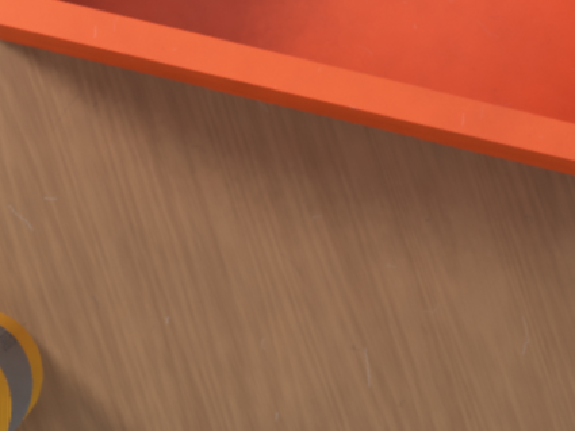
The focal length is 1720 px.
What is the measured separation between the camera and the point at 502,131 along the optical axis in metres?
0.670

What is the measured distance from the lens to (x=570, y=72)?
2.585 ft

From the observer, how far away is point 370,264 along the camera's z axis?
789 mm

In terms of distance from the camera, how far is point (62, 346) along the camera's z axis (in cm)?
78.5

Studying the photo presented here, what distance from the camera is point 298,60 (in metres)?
0.666

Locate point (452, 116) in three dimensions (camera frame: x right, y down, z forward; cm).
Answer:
(6.4, -3.8, 66.9)

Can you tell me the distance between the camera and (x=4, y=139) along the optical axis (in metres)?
0.782

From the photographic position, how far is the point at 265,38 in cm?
78.2

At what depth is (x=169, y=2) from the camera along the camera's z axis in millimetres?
780

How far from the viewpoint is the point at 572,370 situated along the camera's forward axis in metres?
0.794
